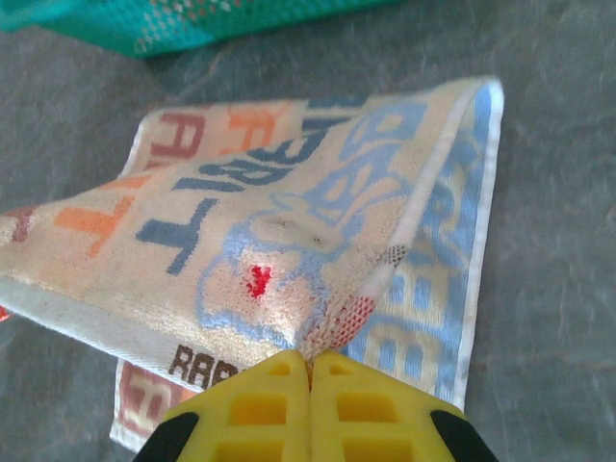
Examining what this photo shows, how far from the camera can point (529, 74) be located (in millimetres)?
208

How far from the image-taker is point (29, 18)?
265 millimetres

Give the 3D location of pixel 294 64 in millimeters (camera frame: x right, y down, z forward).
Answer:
(-14, -124, 284)

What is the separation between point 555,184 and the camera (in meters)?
0.19

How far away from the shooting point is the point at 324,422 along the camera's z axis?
6.1 centimetres

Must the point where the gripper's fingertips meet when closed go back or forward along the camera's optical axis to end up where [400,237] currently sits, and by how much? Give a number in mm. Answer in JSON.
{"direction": "forward", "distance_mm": 23}

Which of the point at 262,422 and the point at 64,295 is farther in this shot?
the point at 64,295

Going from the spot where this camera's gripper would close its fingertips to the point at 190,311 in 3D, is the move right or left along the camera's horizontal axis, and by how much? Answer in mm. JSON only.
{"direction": "left", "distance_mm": 41}

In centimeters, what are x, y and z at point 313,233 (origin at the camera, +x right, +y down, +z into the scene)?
(0.0, 0.2, 12.8)

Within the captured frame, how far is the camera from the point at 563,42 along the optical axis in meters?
0.20

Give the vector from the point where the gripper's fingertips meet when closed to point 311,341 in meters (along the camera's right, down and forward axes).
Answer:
(-0.001, -0.006, 0.003)

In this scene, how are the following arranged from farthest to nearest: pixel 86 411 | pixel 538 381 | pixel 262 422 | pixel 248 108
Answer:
1. pixel 86 411
2. pixel 248 108
3. pixel 538 381
4. pixel 262 422

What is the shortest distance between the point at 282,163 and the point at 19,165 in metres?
0.41

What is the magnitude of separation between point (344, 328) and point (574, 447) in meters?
0.15

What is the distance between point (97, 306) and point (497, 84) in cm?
22.6

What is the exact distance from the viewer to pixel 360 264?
0.11m

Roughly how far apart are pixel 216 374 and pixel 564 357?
166 millimetres

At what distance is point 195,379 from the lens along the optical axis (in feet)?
0.37

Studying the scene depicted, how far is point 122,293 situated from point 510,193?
19.4cm

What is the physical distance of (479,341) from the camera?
0.20 m

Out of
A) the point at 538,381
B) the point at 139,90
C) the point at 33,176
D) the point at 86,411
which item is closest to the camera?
the point at 538,381

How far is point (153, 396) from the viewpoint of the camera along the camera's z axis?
0.28 meters

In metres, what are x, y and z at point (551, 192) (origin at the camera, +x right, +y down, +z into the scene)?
(0.125, -0.018, 0.194)

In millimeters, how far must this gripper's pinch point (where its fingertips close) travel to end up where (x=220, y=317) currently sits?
38

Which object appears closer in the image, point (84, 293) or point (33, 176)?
point (84, 293)

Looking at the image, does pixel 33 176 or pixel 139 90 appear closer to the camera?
pixel 139 90

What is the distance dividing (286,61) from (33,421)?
0.40 metres
